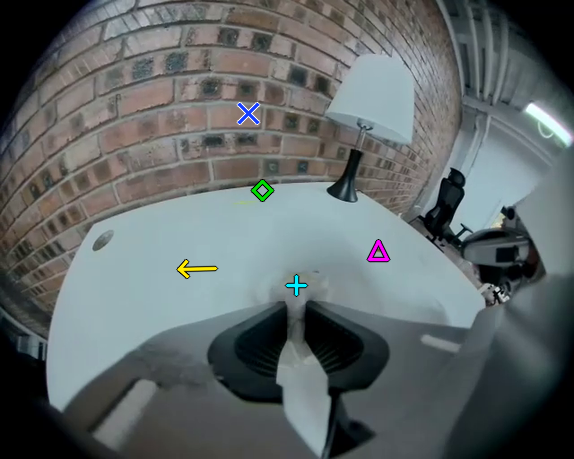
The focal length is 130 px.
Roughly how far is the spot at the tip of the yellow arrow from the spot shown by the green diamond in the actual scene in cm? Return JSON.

{"estimate_cm": 25.3}

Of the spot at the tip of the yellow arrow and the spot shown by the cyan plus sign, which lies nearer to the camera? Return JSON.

{"estimate": "spot shown by the cyan plus sign"}

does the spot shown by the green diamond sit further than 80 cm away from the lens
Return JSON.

{"estimate": false}

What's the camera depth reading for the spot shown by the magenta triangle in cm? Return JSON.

{"estimate_cm": 22.1}

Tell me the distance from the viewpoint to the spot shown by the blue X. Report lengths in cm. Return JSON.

{"estimate_cm": 23.3}

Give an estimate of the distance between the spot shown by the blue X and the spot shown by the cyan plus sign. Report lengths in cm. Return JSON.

{"estimate_cm": 34.5}

